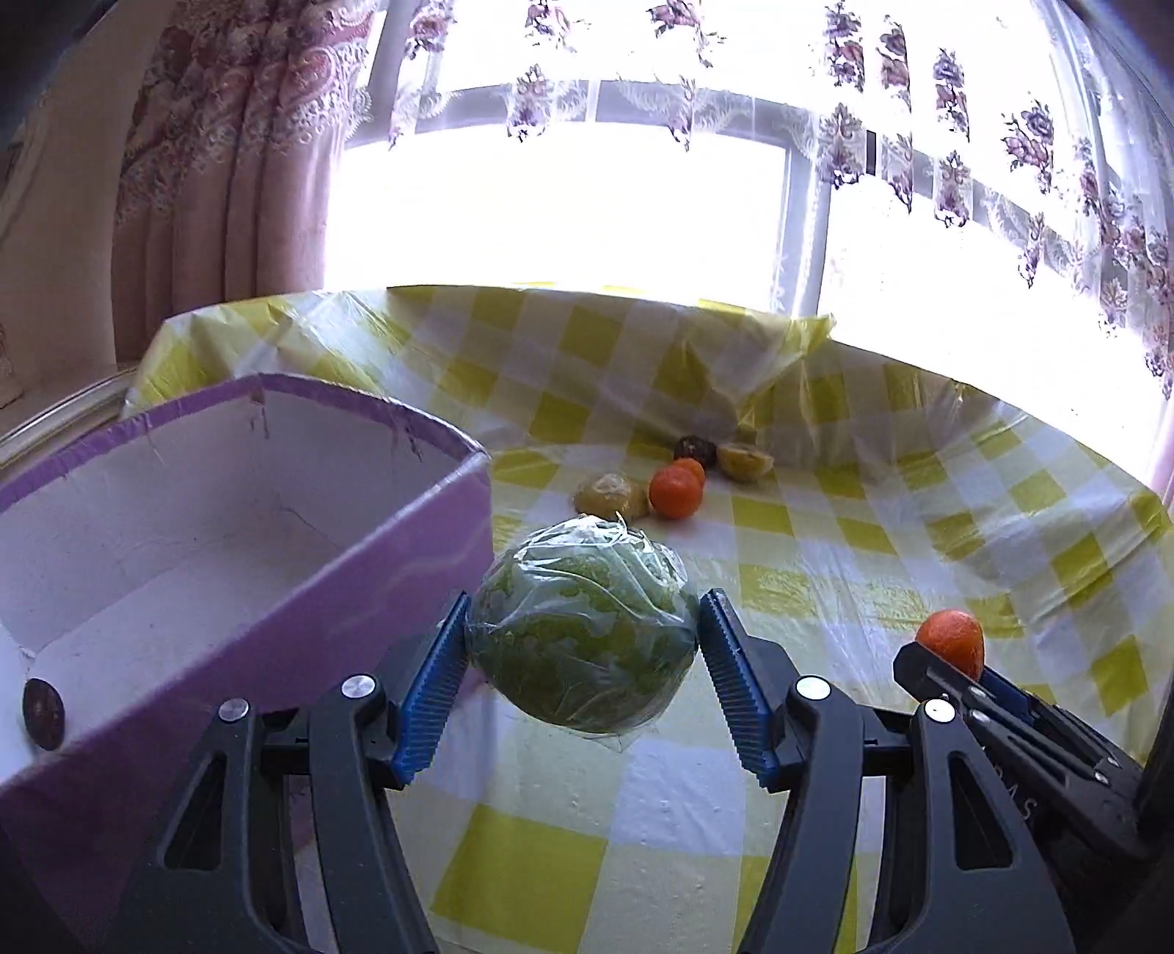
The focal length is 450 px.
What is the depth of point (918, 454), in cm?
45.1
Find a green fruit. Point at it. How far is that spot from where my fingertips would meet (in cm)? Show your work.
Where the fingertips would meet: at (589, 605), depth ≈ 13.1 cm
Green fruit: at (580, 627), depth ≈ 9.1 cm
Forward = object depth - fingertip depth = 9.1 - 13.1 = -4.0 cm
Right of the fingertips ≈ -0.2 cm
Down from the fingertips ≈ -0.6 cm
Straight-line distance = sqrt(forward^2 + right^2 + down^2) = sqrt((-4.0)^2 + (-0.2)^2 + (-0.6)^2) = 4.0 cm
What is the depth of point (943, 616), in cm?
14.2
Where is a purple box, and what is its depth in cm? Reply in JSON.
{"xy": [246, 538], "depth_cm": 27.4}
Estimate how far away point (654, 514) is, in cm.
38.3
